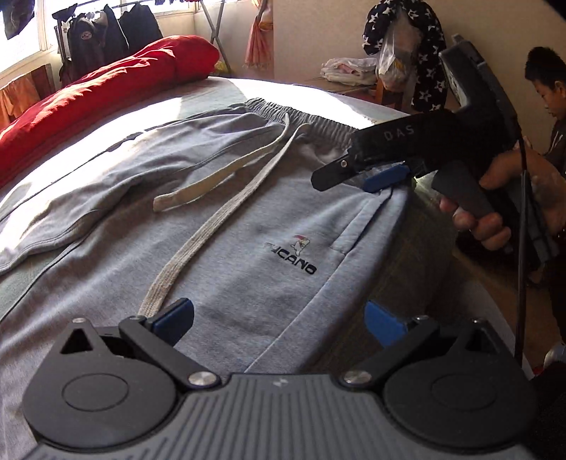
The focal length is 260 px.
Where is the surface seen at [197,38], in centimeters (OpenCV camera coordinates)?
(-32.1, -77.9, 76.6)

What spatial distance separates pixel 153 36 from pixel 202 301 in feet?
6.972

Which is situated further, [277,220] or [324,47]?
[324,47]

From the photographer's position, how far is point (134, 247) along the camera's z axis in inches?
8.43

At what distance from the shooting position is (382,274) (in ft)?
0.665

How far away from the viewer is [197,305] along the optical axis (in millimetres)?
169

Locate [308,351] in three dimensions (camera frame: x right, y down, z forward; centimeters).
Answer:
(1.7, 6.7, 14.7)

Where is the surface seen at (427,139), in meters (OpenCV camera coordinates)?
(0.099, -0.067, 0.147)

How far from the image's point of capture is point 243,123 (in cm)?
38.7

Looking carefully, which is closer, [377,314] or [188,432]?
[188,432]

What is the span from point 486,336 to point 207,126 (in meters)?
0.437

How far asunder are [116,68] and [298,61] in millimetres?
1340

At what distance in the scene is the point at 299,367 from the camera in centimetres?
14.1

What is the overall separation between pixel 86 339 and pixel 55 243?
23.1cm

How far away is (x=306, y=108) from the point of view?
1.657 ft

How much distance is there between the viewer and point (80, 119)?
0.552 m

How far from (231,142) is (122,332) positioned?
28.7 cm

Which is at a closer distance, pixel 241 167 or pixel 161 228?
pixel 161 228

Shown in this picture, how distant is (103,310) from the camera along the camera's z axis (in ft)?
0.539

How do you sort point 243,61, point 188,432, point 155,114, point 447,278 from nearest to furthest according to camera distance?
point 188,432
point 447,278
point 155,114
point 243,61

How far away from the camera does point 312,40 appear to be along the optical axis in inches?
54.74

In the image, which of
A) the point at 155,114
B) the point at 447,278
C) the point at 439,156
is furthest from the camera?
the point at 155,114

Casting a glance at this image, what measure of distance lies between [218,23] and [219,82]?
175.1cm
